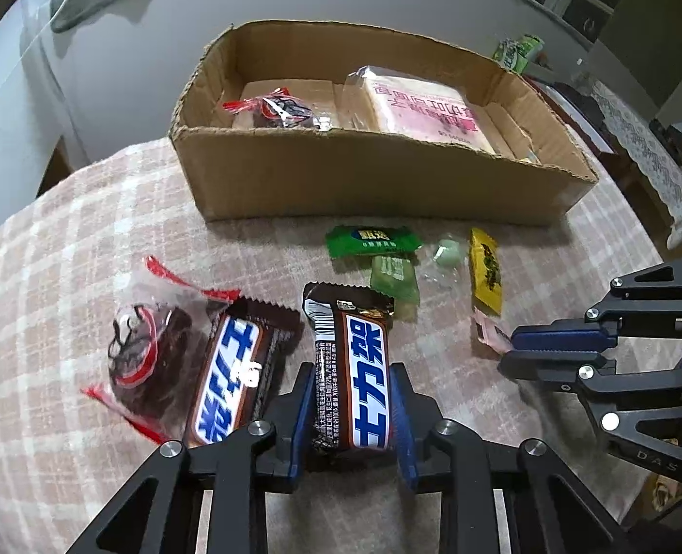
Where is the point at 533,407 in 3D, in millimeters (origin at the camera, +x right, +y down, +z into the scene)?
(106, 71, 128)

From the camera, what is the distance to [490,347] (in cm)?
14.2

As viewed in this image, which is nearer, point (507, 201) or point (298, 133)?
point (298, 133)

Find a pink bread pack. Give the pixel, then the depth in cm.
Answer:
(422, 104), 16.3 cm

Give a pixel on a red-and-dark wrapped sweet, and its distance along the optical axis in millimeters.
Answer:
[141, 351], 89 millimeters

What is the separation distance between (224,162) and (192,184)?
0.080ft

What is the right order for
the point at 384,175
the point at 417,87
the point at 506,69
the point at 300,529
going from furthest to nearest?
the point at 506,69 → the point at 417,87 → the point at 384,175 → the point at 300,529

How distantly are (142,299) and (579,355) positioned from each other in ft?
0.613

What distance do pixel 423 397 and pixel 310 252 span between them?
0.301 ft

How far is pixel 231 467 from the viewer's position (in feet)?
0.193

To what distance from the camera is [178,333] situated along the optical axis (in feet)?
0.332

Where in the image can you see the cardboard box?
[373,186]

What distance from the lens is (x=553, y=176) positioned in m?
0.129

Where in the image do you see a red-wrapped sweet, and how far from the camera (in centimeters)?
[274,109], 14.5 centimeters

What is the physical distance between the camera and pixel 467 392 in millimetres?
130

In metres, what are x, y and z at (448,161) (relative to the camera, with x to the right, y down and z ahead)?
(0.048, -0.053, 0.123)

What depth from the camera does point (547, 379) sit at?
0.105 meters

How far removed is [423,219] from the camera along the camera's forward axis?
0.567ft

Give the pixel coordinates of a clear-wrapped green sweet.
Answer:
[443, 259]

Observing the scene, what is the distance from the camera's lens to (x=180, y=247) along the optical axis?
0.470 ft

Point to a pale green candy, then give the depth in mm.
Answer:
(393, 278), 145 mm

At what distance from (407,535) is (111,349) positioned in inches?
5.79

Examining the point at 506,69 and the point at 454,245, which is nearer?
the point at 454,245
